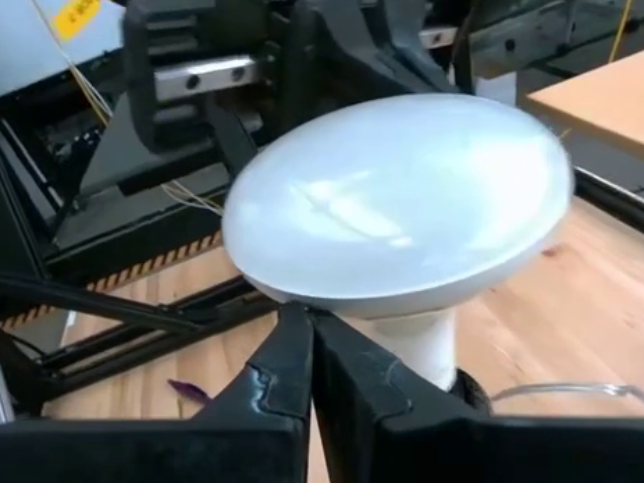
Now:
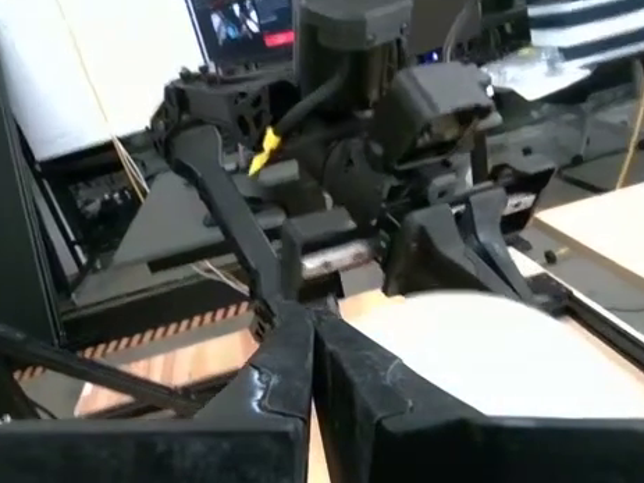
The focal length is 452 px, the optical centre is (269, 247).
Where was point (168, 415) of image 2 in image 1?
[160, 335]
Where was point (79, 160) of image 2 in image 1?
[38, 96]
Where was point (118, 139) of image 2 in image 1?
[76, 66]
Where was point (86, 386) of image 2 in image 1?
[70, 317]
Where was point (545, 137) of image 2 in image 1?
[529, 27]
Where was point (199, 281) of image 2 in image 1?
[181, 211]
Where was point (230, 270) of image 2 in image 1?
[212, 196]
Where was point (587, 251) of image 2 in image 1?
[587, 125]
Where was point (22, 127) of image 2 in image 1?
out of view
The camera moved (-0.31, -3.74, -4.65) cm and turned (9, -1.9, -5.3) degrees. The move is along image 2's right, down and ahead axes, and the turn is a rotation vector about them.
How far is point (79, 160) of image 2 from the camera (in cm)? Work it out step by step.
Same point in image 1: (38, 96)
Lens distortion: small
With the camera's turn undone = (38, 96) rotated by (-9, 1.9, 5.3) degrees = (76, 155)
Parallax in y = 155 - 160 = -5 px, too small to triangulate
Estimated depth ~ 275.9 cm
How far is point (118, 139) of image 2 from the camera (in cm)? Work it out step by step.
Same point in image 1: (76, 66)
Lens distortion: small
With the camera's turn undone = (76, 66) rotated by (-9, 1.9, 5.3) degrees = (116, 131)
Parallax in y = 131 - 139 = -8 px, too small to triangulate
Estimated depth ~ 255.8 cm
